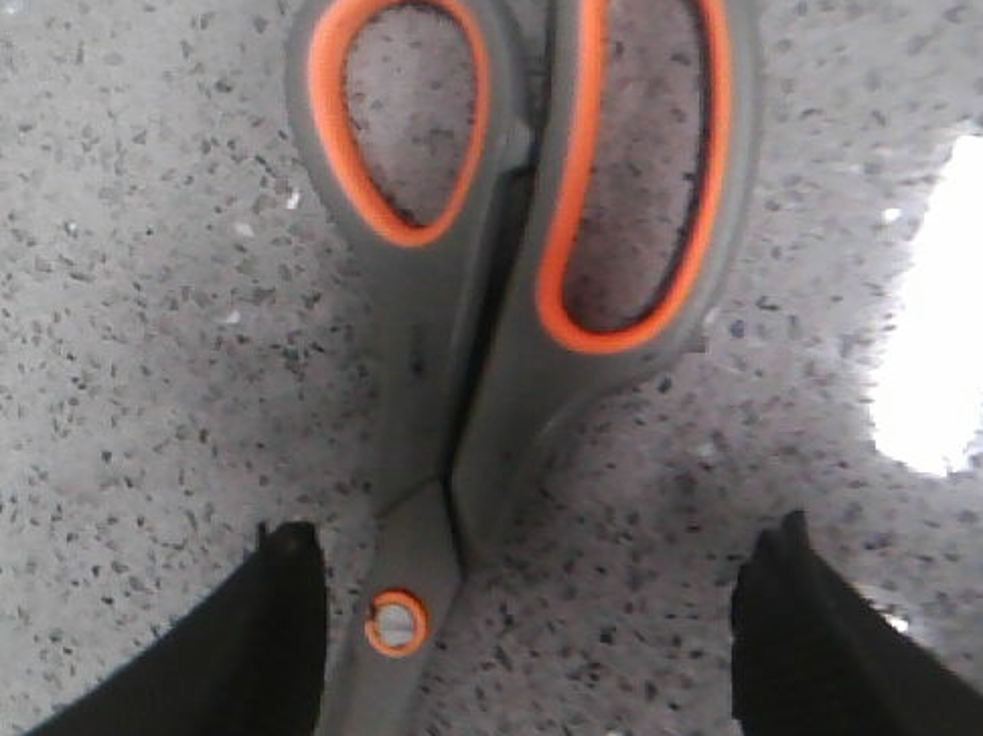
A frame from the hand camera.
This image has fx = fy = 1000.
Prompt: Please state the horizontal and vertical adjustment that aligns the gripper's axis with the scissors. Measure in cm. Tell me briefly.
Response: That's 0.8 cm to the left and 0.5 cm up.

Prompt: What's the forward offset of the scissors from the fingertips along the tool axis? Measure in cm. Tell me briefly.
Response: Approx. 4.9 cm.

